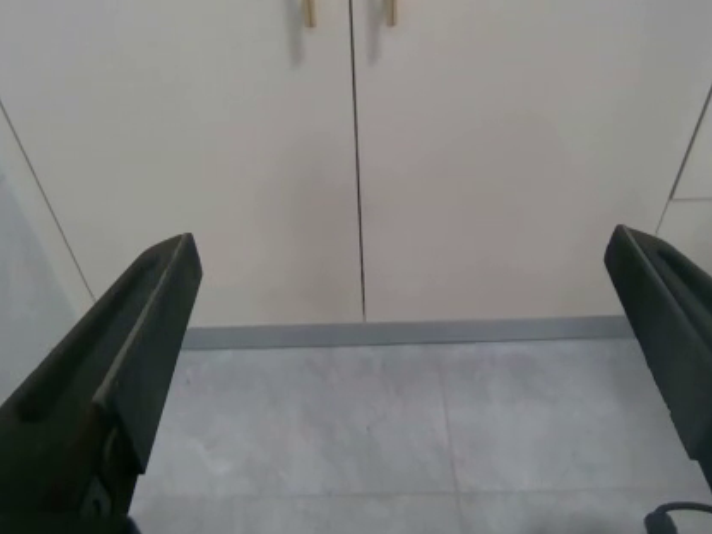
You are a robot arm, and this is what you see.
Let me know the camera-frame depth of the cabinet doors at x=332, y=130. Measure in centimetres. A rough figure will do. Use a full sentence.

The cabinet doors at x=332, y=130 are at a depth of 68 centimetres.

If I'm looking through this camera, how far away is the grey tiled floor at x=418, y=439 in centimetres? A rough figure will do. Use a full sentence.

Seen from the camera, the grey tiled floor at x=418, y=439 lies at a depth of 86 centimetres.

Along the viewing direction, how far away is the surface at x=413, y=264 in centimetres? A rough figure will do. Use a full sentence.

The camera sees the surface at x=413, y=264 at a depth of 83 centimetres.

